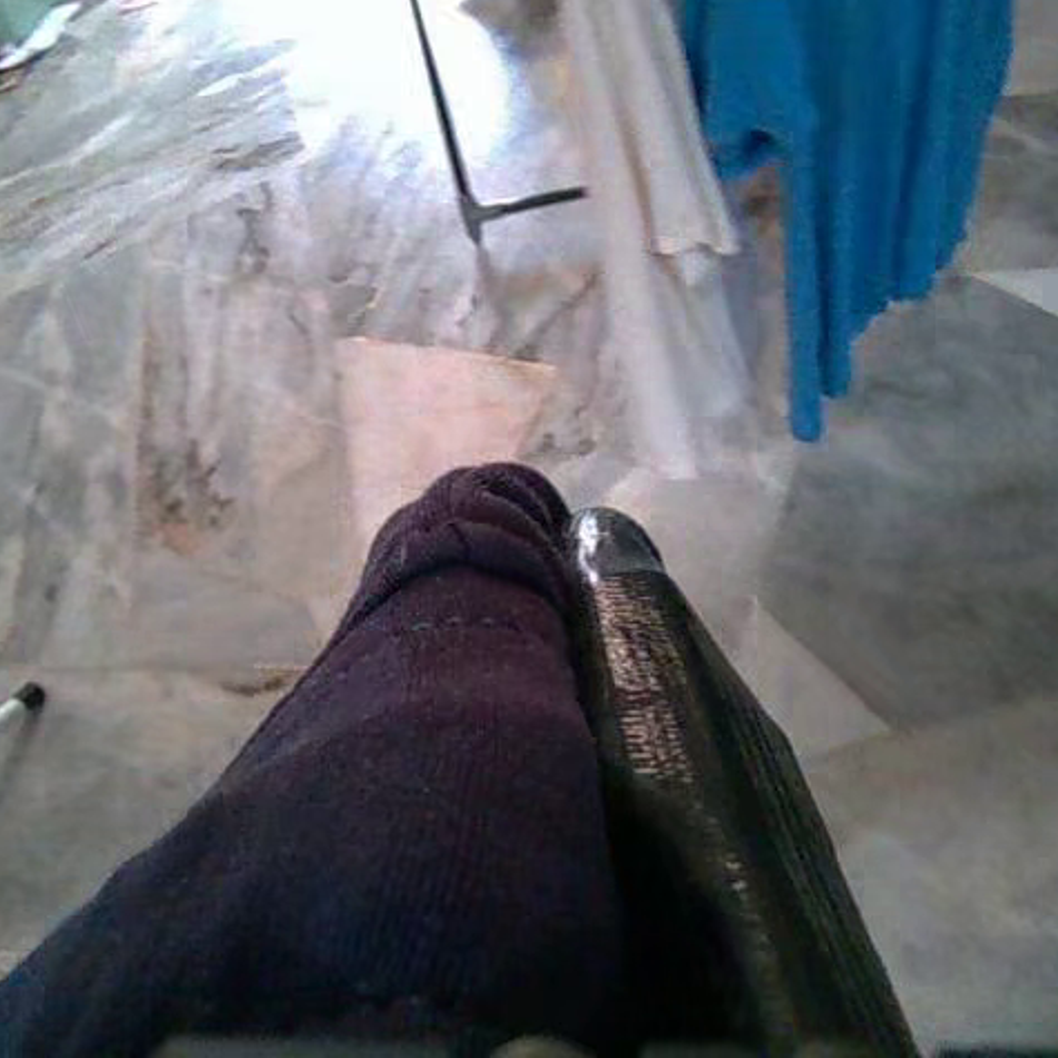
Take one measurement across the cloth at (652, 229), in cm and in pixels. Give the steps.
Actual size ~ 8.5 cm
Edges: (602, 235), (731, 220)
Apparent size = sqrt((731 - 602)**2 + (235 - 220)**2) = 130 px
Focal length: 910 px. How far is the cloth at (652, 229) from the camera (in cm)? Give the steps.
Depth = focal length * actual size / apparent size = 910 * 8.5 / 130 = 59.5 cm
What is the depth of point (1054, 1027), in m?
0.670
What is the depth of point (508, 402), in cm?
112.1
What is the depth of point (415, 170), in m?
1.449
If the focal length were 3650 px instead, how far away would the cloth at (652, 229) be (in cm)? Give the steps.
Depth = focal length * actual size / apparent size = 3650 * 8.5 / 130 = 238.7 cm
